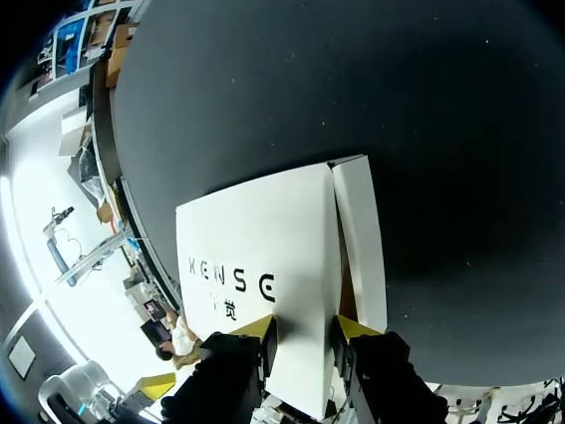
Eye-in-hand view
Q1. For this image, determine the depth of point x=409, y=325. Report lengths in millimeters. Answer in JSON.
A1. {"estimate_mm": 129}

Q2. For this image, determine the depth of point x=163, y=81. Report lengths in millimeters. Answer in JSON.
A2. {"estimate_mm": 222}

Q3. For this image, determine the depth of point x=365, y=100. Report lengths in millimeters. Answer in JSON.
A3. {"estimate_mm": 99}

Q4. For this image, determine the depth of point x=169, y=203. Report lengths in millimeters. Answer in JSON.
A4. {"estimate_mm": 334}

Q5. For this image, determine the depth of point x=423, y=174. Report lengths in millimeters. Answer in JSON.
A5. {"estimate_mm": 94}

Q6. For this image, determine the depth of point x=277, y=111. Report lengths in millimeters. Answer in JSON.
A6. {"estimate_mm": 138}

